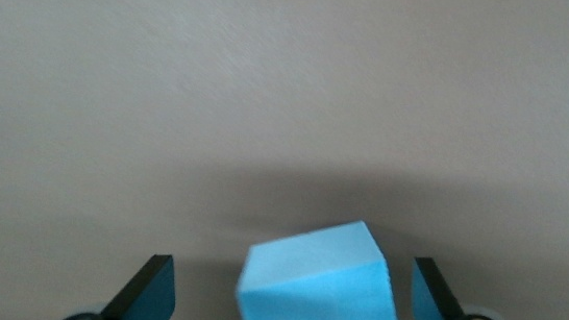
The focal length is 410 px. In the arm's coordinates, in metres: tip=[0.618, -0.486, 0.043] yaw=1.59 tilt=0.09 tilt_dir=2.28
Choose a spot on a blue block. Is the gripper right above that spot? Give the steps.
Blue block: at (317, 300)
Where the gripper would land: (294, 264)
Error right in the image ≈ 0.009 m
Error up in the image ≈ -0.007 m
Image right, in the arm's axes = (cos(yaw), sin(yaw)) = (cos(1.59), sin(1.59)) = (-0.019, 1.000)
Image up, in the arm's axes = (-sin(yaw), cos(yaw)) = (-1.000, -0.019)
Move = error right × image right + error up × image up = 0.009 × (-0.019, 1.000) + (-0.007) × (-1.000, -0.019) = (0.007, 0.009) m
Goal = tip + move = (0.618, -0.486) + (0.007, 0.009) = (0.625, -0.477) m
Distance to move = √(0.007² + 0.009²) = 0.011 m
Lined up (within 0.02 m)? 0.011 < 0.02, so yes
